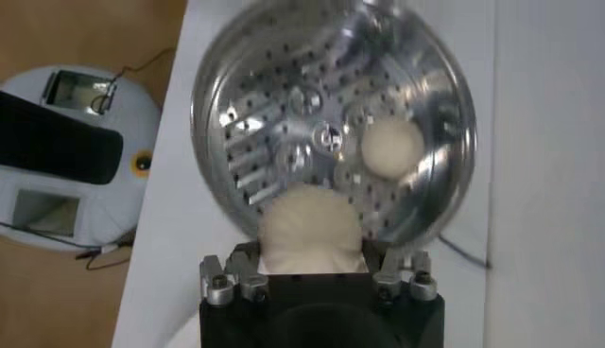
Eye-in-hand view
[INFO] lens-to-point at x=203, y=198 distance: 49.8 centimetres
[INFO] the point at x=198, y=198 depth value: 49.7 centimetres
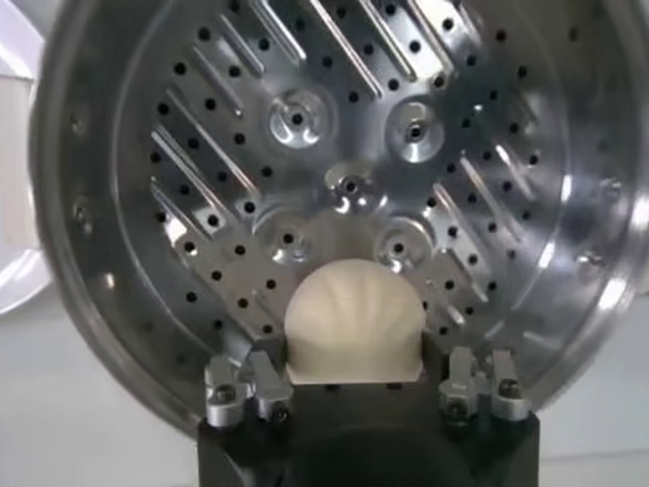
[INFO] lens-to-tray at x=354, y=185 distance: 27.2 centimetres
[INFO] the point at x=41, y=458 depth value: 47.8 centimetres
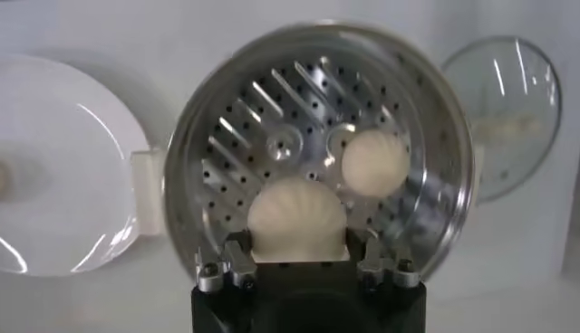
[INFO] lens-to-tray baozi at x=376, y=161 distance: 31.1 centimetres
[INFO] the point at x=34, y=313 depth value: 48.6 centimetres
